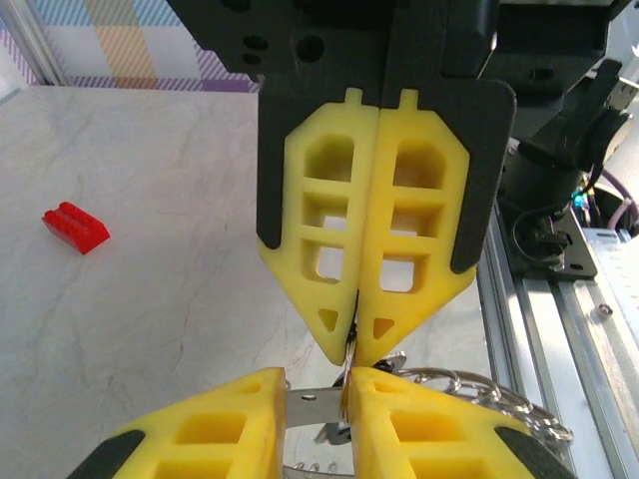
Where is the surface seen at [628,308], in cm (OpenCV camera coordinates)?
(25.7, 5.6, 31.7)

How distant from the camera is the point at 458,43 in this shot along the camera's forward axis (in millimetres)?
74

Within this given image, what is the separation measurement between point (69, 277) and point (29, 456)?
0.16 m

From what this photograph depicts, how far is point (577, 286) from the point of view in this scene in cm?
33.4

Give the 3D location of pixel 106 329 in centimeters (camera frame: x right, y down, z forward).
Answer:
(-17.2, 7.4, 32.3)

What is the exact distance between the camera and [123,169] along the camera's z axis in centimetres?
48.7

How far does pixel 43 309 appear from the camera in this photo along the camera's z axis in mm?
339

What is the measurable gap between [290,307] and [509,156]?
252 mm

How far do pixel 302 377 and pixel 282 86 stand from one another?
0.802 feet

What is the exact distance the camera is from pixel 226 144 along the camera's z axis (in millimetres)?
518

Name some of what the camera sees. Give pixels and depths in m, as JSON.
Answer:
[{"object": "small red block", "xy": [76, 226], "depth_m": 0.384}]

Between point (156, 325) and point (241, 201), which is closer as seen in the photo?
point (156, 325)

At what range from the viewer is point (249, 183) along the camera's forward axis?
17.98 inches

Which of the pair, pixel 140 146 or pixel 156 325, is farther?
pixel 140 146

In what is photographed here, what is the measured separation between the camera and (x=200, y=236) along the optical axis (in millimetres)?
397

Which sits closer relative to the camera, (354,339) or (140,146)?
(354,339)

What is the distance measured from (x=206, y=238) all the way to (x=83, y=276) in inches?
4.62

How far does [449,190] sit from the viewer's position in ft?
0.27
